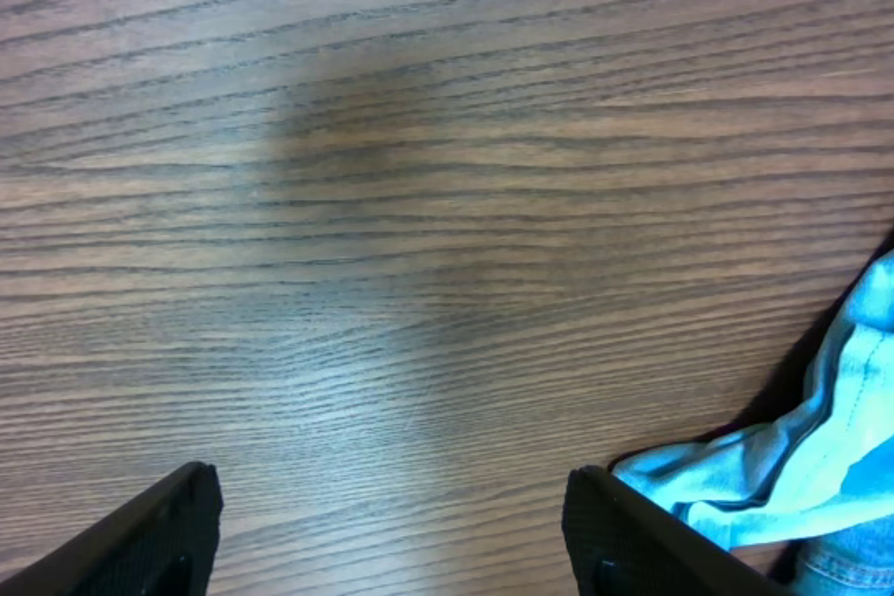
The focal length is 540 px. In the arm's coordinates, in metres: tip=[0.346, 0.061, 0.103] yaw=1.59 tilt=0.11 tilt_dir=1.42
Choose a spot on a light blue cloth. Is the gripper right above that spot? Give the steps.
Light blue cloth: pixel (792, 447)
Going straight down, the gripper lands at: (359, 261)
Gap right in the image ~ 0.168 m
Gap up in the image ~ -0.072 m
Image right, in the arm's axes = (cos(yaw), sin(yaw)) = (cos(1.59), sin(1.59)) = (-0.019, 1.000)
Image up, in the arm's axes = (-sin(yaw), cos(yaw)) = (-1.000, -0.019)
Move = gap right * image right + gap up * image up = 0.168 * (-0.019, 1.000) + (-0.072) * (-1.000, -0.019) = (0.069, 0.169) m
Goal = tip + move = (0.346, 0.061) + (0.069, 0.169) = (0.415, 0.230) m
Length of the move = sqrt(0.069**2 + 0.169**2) = 0.183 m
Lined up (within 0.02 m)? 0.183 >= 0.02, so no
